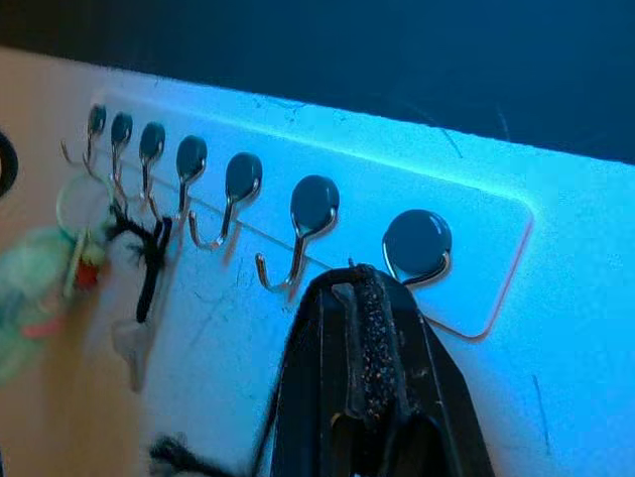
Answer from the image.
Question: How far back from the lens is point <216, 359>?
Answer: Around 18.5 cm

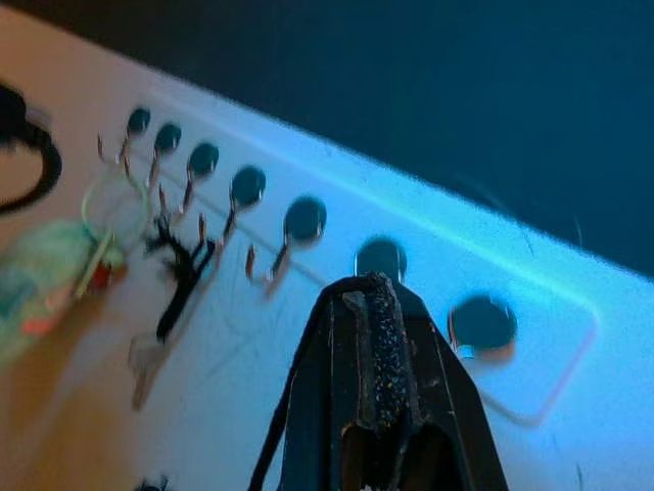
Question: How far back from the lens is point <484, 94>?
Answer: Around 15.5 cm

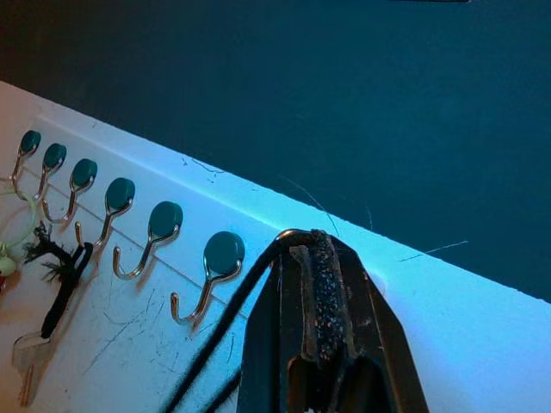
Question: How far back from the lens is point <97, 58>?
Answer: Around 26.5 cm

